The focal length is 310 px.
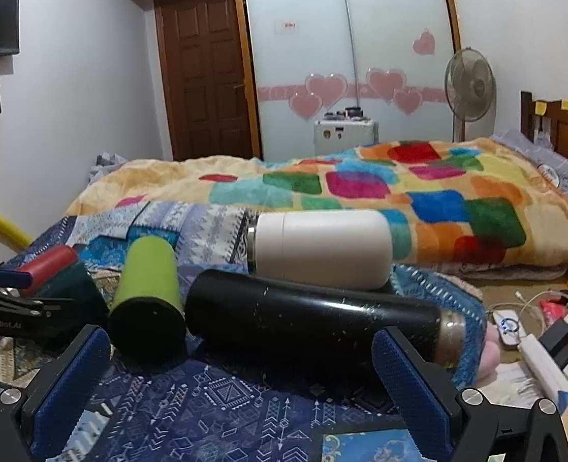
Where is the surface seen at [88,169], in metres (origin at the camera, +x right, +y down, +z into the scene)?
(-1.225, -0.407, 1.694)

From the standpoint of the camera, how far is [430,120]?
1.970 metres

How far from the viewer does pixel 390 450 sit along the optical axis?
0.495 feet

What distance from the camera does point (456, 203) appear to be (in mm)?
691

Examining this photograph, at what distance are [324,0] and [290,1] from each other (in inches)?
9.22

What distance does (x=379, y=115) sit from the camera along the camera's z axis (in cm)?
200.7

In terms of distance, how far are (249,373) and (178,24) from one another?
3059mm

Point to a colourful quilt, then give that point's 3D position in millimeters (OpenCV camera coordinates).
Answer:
(376, 191), at (233, -100, 765)

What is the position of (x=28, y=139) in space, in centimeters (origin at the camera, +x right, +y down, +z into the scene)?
(-127.7, -49.5, 115.8)

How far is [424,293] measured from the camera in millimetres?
367

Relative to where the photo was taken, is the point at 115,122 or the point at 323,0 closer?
the point at 323,0

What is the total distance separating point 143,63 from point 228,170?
2132mm

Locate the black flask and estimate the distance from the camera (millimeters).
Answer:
(315, 313), 202 millimeters

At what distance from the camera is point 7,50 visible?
33.16 inches

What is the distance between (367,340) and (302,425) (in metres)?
0.070

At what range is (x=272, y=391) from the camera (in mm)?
207

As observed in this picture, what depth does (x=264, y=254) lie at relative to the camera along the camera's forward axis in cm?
29.1

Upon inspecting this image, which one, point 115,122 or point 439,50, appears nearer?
point 439,50

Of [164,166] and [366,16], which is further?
[366,16]
